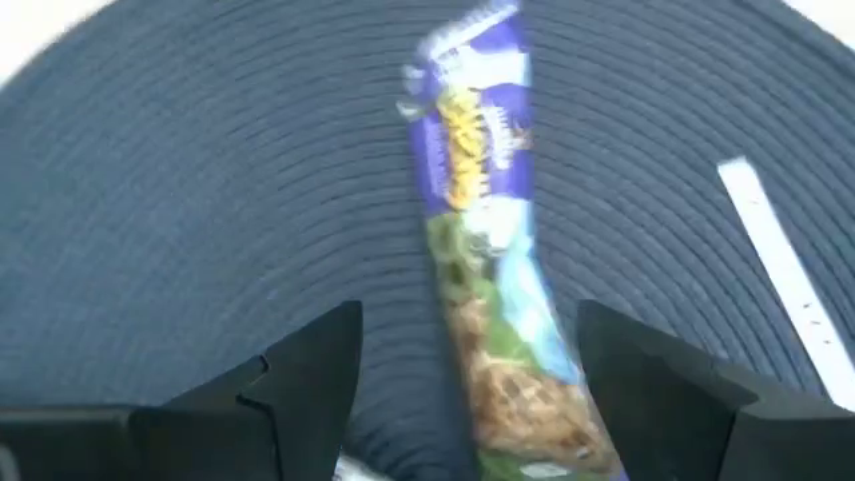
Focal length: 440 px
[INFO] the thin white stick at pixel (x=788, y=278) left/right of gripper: right
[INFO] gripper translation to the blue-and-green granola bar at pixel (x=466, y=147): 0.0 cm left, 3.9 cm up and 2.2 cm forward
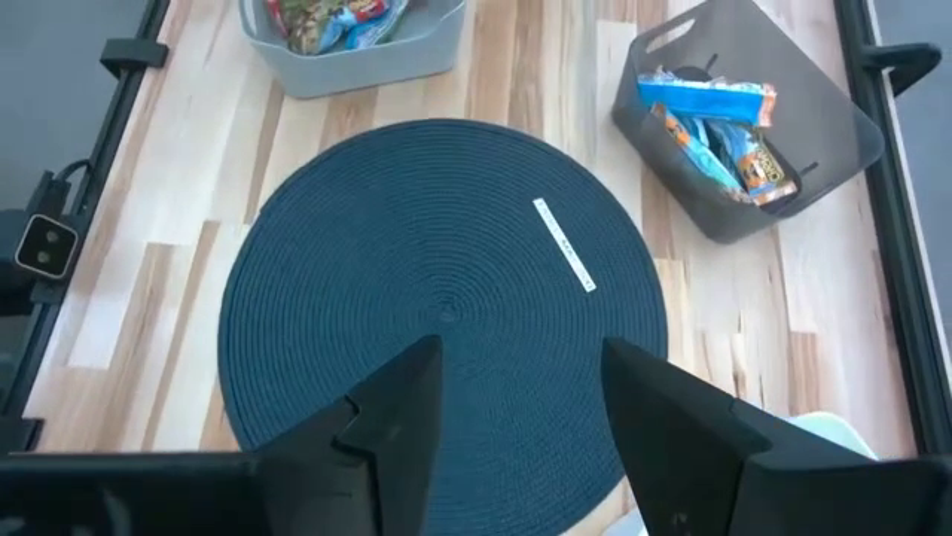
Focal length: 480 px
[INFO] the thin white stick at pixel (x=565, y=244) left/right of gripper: right
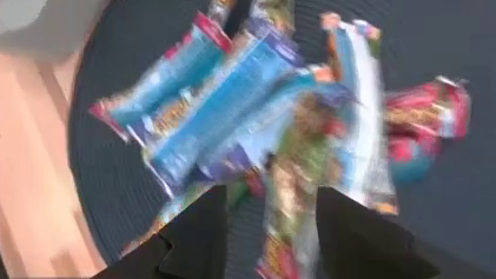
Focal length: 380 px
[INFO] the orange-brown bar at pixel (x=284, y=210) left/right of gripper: right
